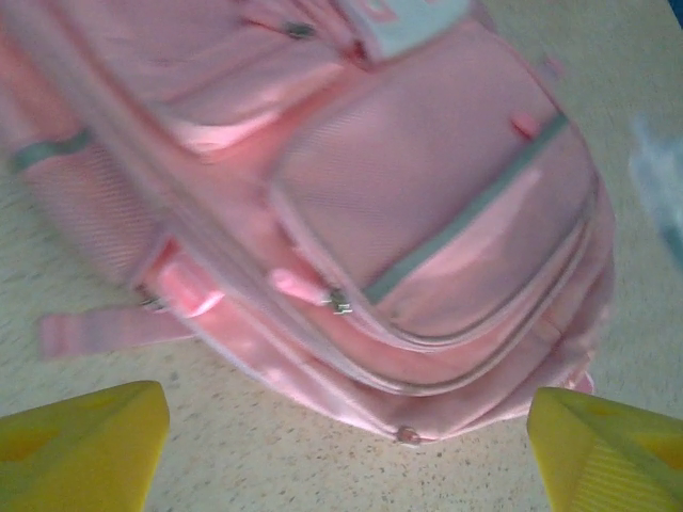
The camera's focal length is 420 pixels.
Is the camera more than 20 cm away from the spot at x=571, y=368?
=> yes
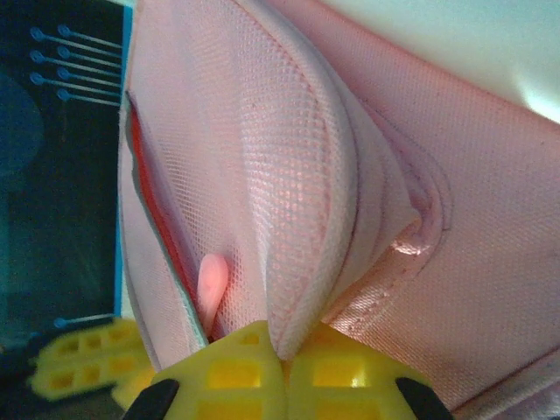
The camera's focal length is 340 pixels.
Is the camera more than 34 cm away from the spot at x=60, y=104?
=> yes
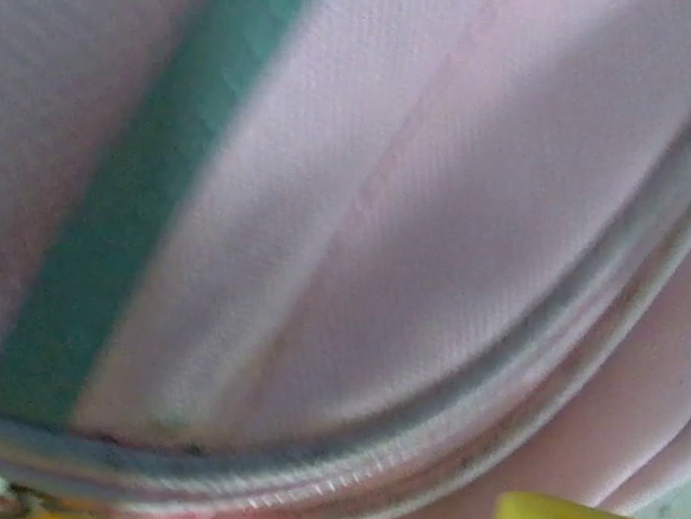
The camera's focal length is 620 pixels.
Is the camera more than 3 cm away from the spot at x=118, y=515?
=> yes
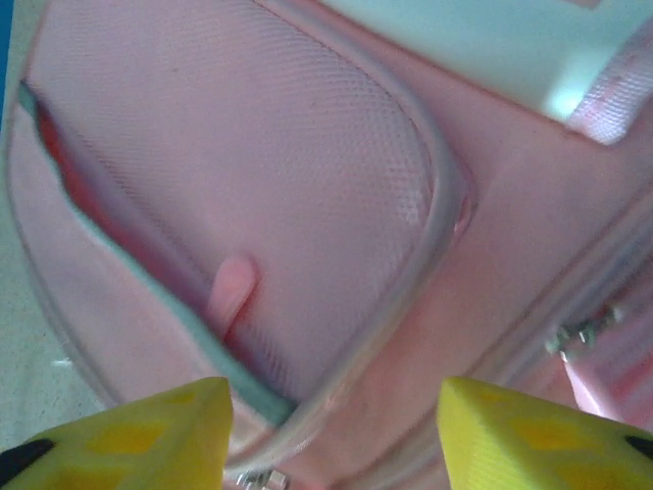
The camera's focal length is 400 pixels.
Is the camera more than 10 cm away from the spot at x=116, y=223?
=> yes
